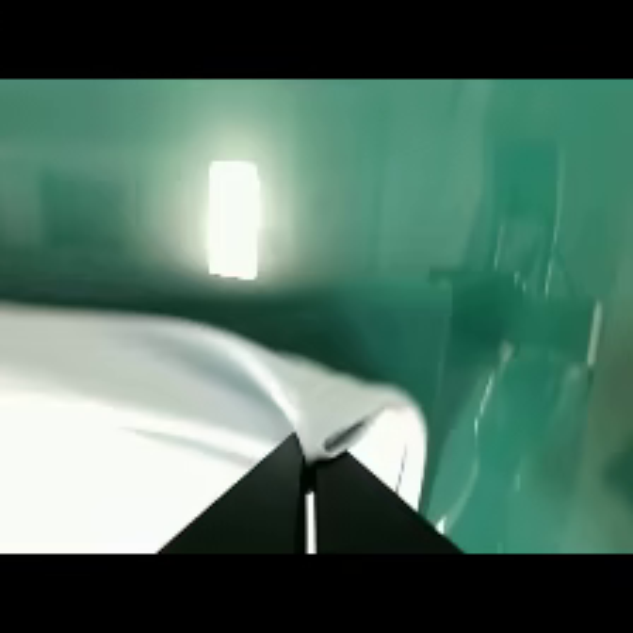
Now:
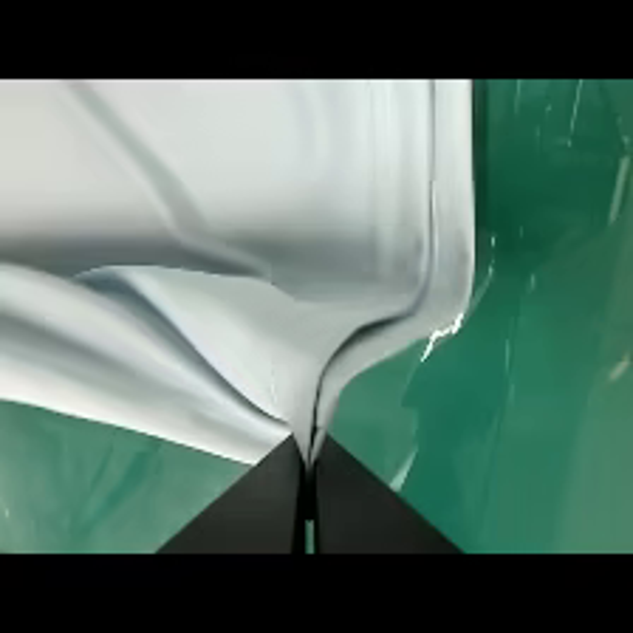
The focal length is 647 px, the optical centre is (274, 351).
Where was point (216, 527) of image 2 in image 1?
on the gripper
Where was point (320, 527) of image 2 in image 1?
on the gripper
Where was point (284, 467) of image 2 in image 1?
on the gripper
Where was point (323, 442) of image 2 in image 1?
on the gripper
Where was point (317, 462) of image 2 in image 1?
on the gripper
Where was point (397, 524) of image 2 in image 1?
on the gripper
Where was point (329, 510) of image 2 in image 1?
on the gripper
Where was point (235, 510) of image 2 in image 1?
on the gripper
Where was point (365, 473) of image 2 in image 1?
on the gripper
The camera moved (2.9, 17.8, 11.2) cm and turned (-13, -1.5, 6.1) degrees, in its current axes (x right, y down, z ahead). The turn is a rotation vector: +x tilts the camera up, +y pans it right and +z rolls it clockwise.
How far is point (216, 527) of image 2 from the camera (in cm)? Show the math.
Match in image 1: it moves with the camera, so can't triangulate
Depth by eye ≈ 11.1 cm
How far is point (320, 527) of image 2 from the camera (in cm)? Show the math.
Match in image 1: it moves with the camera, so can't triangulate
Depth by eye ≈ 12.2 cm
